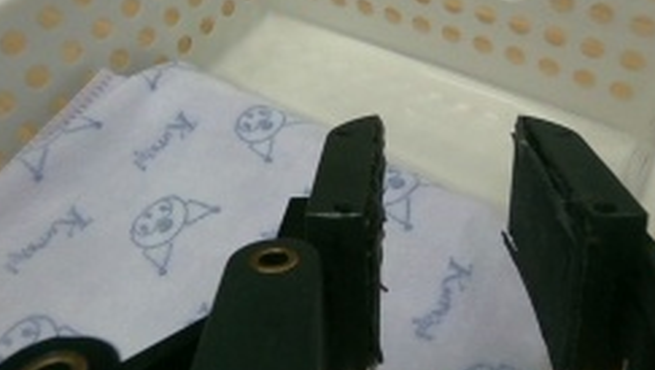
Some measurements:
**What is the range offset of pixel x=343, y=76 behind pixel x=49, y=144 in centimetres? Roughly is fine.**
5 cm

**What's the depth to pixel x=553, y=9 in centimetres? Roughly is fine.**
21 cm

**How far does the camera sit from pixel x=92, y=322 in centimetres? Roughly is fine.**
18 cm

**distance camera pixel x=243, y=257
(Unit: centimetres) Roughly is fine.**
7 cm

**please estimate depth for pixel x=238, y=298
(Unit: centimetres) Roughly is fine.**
7 cm

